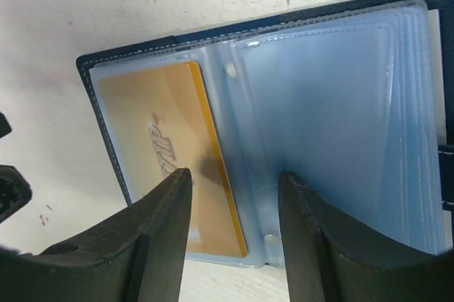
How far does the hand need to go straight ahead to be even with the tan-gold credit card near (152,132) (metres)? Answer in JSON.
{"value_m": 0.024}
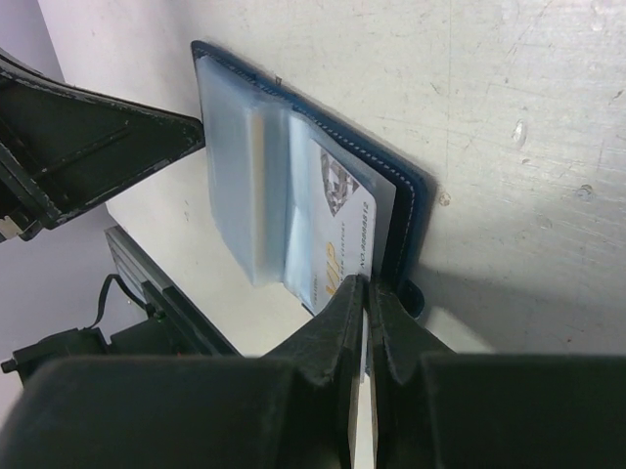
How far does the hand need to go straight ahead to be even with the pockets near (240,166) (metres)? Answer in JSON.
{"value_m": 0.065}
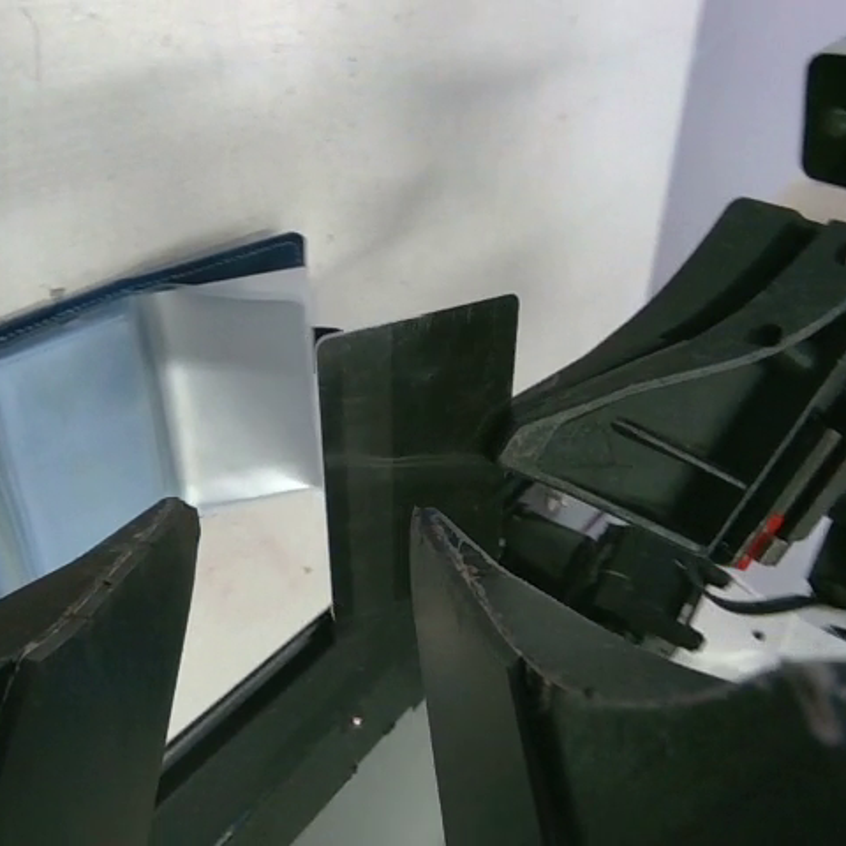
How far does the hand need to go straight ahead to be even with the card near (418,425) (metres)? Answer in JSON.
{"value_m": 0.040}
